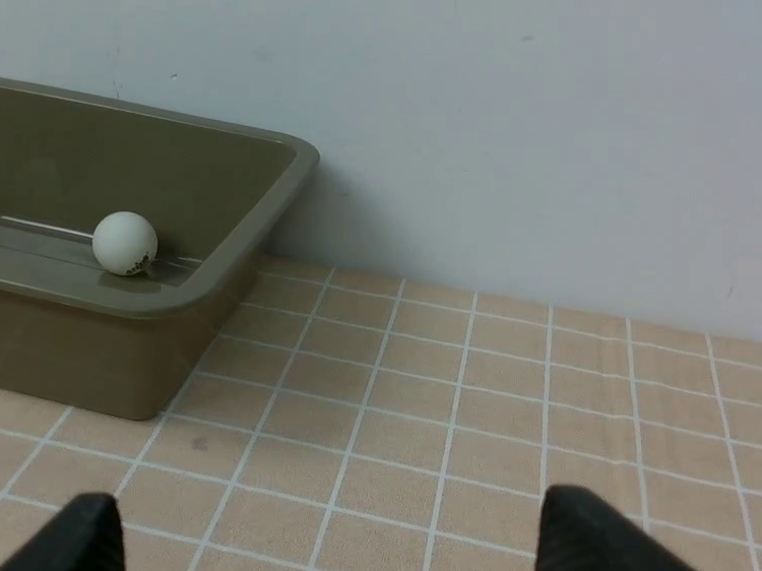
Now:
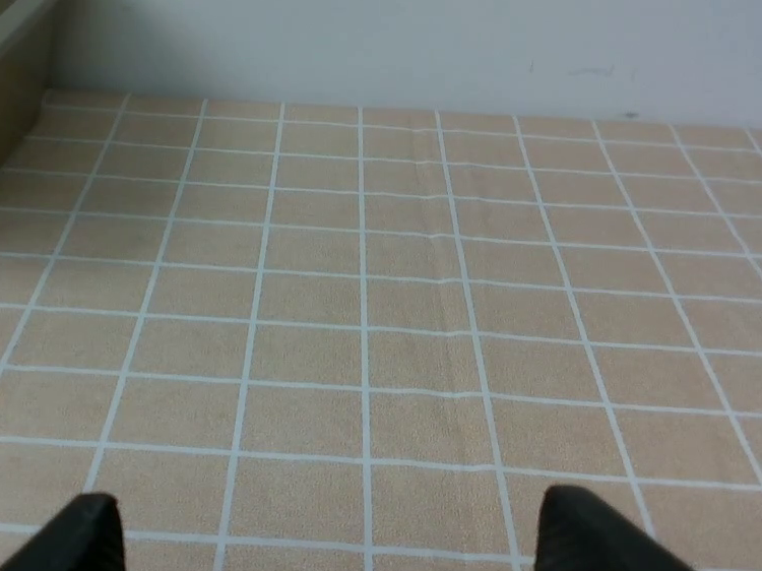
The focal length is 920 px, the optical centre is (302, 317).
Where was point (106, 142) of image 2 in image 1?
[310, 316]
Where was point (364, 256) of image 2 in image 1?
[544, 475]
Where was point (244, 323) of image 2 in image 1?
[423, 532]
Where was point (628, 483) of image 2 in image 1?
out of view
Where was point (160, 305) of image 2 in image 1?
[346, 499]
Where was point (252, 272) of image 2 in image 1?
[434, 476]
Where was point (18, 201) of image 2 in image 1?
[229, 370]
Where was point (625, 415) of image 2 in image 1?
out of view
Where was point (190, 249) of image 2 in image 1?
[379, 442]
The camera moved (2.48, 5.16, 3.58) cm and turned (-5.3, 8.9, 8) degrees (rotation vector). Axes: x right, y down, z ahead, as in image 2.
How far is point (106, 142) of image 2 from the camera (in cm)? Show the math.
Match in image 1: (310, 316)
Lens distortion: small
Corrected for the turn = (310, 316) rotated by (5.3, -8.9, -8) degrees = (160, 239)
Shift in y = 239 − 142 = 97 px
Pixels from centre = 239 − 317 = -78 px
Depth = (focal length × move down − pixels from centre × move ahead) / shift = (920 × 5.16 − (-78) × 3.58) / 97 = (4747.2 − (-279.24)) / 97 = 5026.44 / 97 = 51.8 cm
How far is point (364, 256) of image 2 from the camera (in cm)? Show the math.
Match in image 1: (544, 475)
Lens distortion: small
Corrected for the turn = (544, 475) rotated by (5.3, -8.9, -8) degrees = (408, 361)
Shift in y = 361 − 256 = 105 px
Pixels from centre = 361 − 317 = 44 px
Depth = (focal length × move down − pixels from centre × move ahead) / shift = (920 × 5.16 − 44 × 3.58) / 105 = (4747.2 − 157.52) / 105 = 4589.68 / 105 = 43.7 cm
